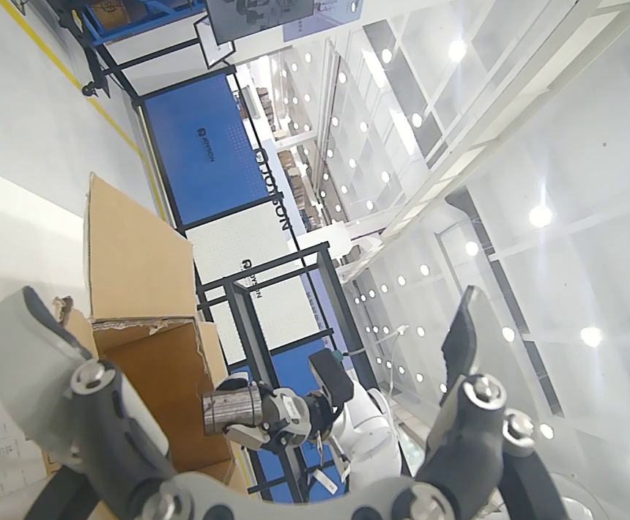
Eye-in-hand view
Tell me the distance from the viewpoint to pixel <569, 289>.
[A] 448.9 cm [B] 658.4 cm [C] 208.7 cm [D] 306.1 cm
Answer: A
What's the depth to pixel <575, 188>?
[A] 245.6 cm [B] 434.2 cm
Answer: B
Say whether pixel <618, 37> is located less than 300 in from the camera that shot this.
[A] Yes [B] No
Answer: A
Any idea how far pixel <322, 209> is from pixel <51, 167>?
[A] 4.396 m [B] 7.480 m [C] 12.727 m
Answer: A
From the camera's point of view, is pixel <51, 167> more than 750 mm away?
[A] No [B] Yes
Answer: B
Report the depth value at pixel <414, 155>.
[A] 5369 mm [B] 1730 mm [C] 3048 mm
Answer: A
